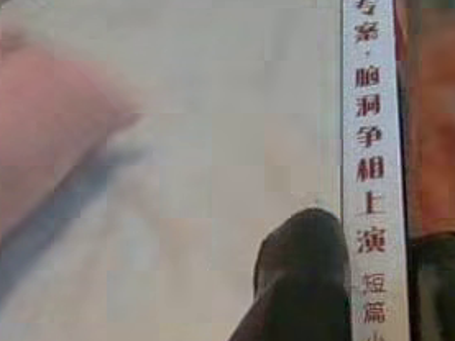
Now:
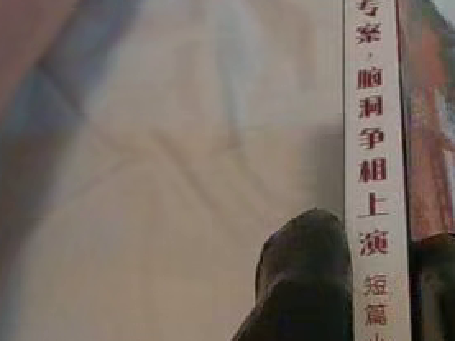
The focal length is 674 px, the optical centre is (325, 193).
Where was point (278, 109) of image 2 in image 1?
[147, 304]
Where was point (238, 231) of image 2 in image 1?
out of view
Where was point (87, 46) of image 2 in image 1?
[22, 258]
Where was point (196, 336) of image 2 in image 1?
out of view
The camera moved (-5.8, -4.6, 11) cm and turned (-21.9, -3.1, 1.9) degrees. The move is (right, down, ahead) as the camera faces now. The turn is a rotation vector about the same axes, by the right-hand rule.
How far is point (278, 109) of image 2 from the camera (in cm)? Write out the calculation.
In image 1: (147, 304)
Lens distortion: small
Without the rotation = (147, 304) rotated by (21.9, 3.1, -1.9) degrees = (184, 49)
Disparity in x = 184 - 278 = -94 px
Pixels from centre = 184 - 325 = -141 px
Depth = (focal length * move right - pixels from centre * move ahead) / disparity = (674 * (-5.8) - (-141) * 11) / (-94) = (-3909.2 - (-1551)) / (-94) = -2358.2 / (-94) = 25.1 cm
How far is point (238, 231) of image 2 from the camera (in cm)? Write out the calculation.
In image 1: out of view, so can't triangulate
Depth by eye ≈ 21.7 cm
